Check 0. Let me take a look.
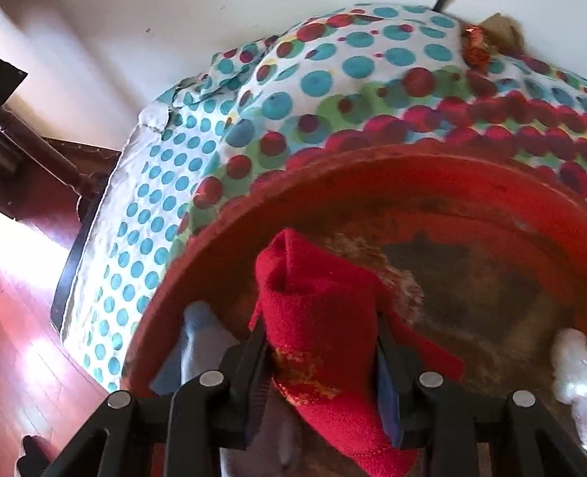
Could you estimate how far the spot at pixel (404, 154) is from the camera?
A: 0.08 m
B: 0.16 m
B
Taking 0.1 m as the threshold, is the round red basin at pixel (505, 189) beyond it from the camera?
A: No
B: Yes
B
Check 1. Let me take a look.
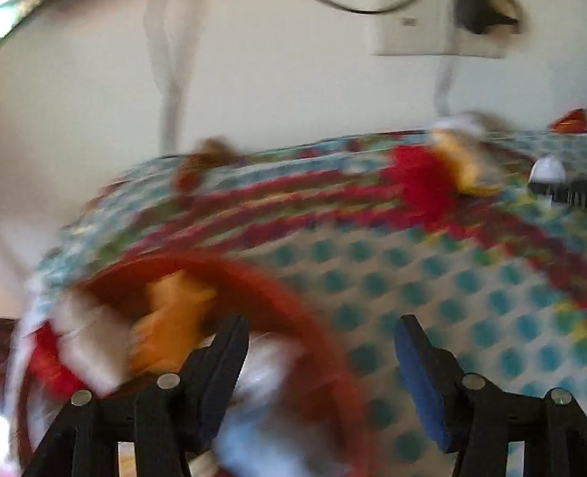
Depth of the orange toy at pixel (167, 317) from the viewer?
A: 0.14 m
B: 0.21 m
B
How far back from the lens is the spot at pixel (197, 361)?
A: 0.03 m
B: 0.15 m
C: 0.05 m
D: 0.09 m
D
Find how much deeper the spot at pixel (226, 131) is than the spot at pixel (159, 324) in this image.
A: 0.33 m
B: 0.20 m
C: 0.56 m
B
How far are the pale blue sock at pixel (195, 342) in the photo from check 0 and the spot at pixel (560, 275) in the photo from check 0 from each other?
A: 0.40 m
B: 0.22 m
B
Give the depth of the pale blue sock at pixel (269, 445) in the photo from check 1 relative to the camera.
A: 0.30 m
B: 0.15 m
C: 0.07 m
B
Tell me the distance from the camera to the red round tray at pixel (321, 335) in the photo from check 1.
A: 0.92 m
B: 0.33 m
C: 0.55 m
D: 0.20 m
D
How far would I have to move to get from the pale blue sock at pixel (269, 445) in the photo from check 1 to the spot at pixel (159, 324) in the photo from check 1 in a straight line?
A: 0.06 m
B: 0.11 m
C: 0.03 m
B
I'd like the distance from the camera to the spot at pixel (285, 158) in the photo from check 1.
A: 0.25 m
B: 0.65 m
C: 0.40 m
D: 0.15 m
C
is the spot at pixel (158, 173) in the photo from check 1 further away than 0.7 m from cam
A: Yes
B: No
B
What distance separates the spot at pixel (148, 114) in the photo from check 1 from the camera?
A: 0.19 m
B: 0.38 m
B
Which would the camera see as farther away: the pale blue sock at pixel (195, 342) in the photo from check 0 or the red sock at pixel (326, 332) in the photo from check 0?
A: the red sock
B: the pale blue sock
B
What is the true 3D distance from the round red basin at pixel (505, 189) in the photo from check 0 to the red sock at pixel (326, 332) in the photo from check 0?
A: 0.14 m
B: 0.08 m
A
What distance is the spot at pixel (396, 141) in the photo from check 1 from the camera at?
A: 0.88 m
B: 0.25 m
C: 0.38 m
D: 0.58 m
C
